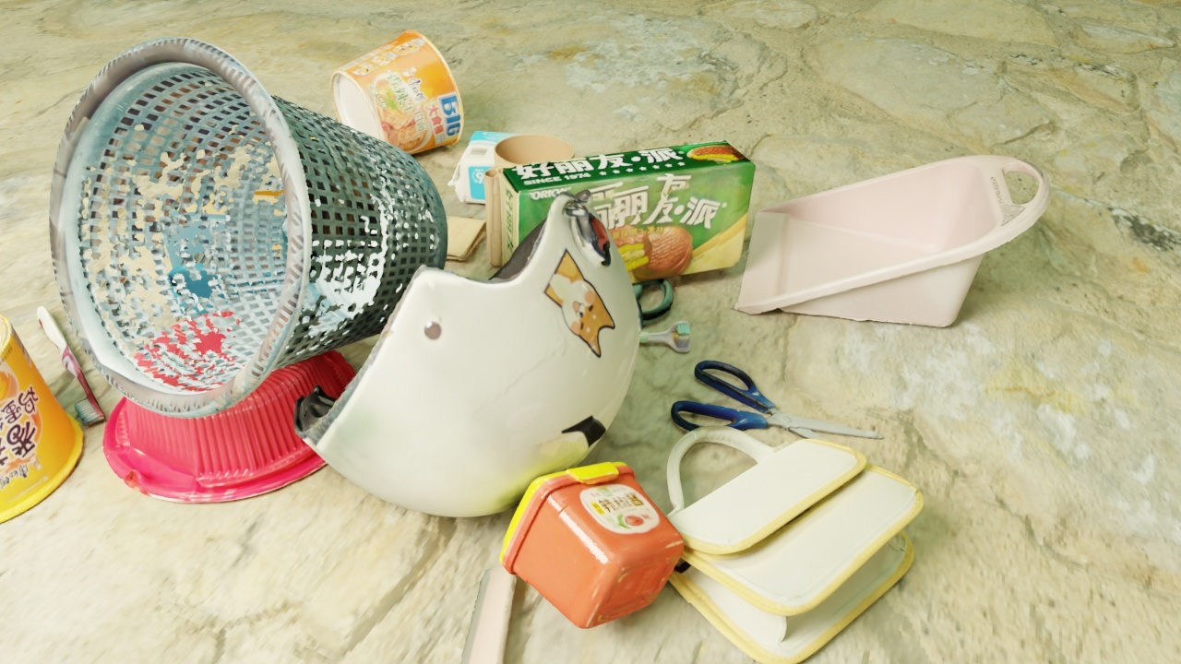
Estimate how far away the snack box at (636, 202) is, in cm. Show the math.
Endpoints: (488, 231), (749, 203)
Actual size ≈ 25.3 cm
Size in the image = √((749 − 488)² + (231 − 203)²) = 262 px
Focal length ≈ 850 px
Depth = focal length × actual size ÷ size in the image = 850 × 25.3 ÷ 262 = 82.1 cm
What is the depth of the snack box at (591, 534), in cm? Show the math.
Endpoints: (526, 489), (659, 594)
Actual size ≈ 10.4 cm
Size in the image = √((659 − 526)² + (594 − 489)²) = 169 px
Depth = focal length × actual size ÷ size in the image = 850 × 10.4 ÷ 169 = 52.3 cm
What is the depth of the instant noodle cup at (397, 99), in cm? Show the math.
Endpoints: (331, 92), (459, 92)
Actual size ≈ 16.0 cm
Size in the image = 459 − 331 = 128 px
Depth = focal length × actual size ÷ size in the image = 850 × 16.0 ÷ 128 = 106.2 cm
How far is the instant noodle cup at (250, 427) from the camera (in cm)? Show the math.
Endpoints: (103, 434), (352, 376)
Actual size ≈ 19.8 cm
Size in the image = √((352 − 103)² + (434 − 376)²) = 256 px
Depth = focal length × actual size ÷ size in the image = 850 × 19.8 ÷ 256 = 65.7 cm
